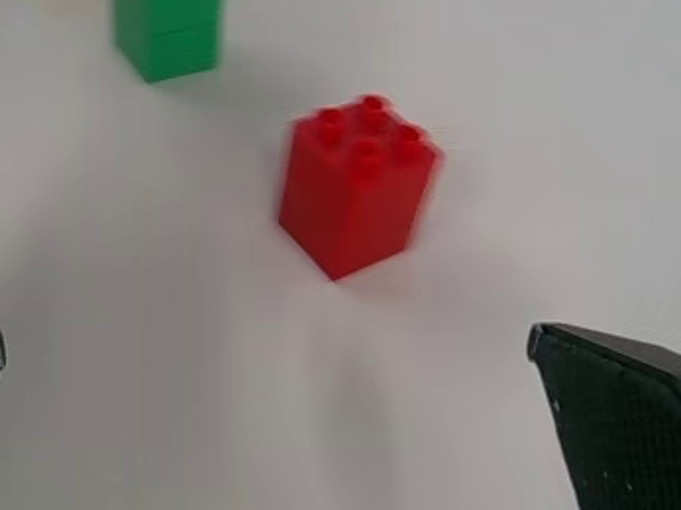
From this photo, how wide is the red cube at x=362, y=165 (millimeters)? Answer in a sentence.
The real-world width of the red cube at x=362, y=165 is close to 48 mm.

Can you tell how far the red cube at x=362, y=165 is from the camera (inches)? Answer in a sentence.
The red cube at x=362, y=165 appears at a camera distance of 8.0 in.

